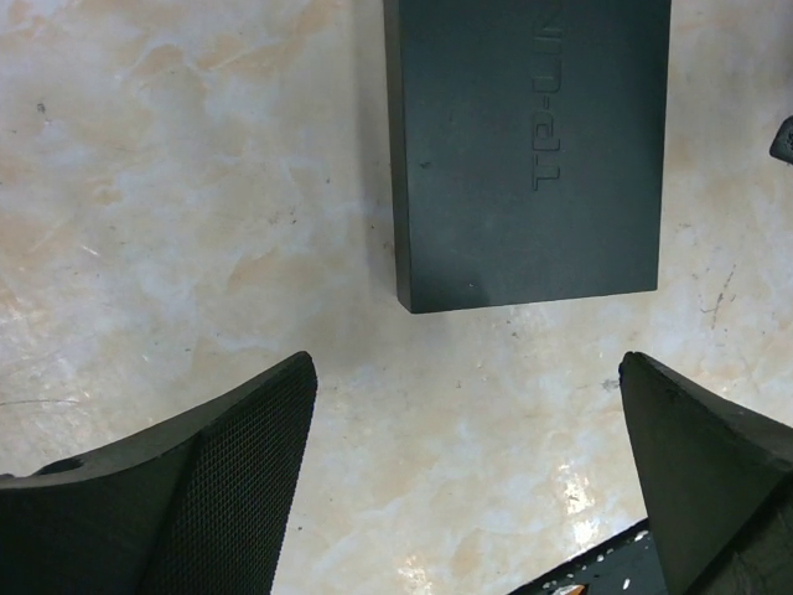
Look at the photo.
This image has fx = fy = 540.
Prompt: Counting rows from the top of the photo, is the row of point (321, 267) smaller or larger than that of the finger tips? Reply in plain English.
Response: The row number is smaller for point (321, 267).

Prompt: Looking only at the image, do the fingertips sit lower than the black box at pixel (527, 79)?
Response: Yes.

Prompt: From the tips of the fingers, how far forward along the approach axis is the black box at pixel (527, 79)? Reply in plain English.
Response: Counting only the direction the gripper points, the black box is ahead of the jaw tips by 89 mm.

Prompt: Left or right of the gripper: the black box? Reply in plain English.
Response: With the gripper as reference, the black box sits to the right.

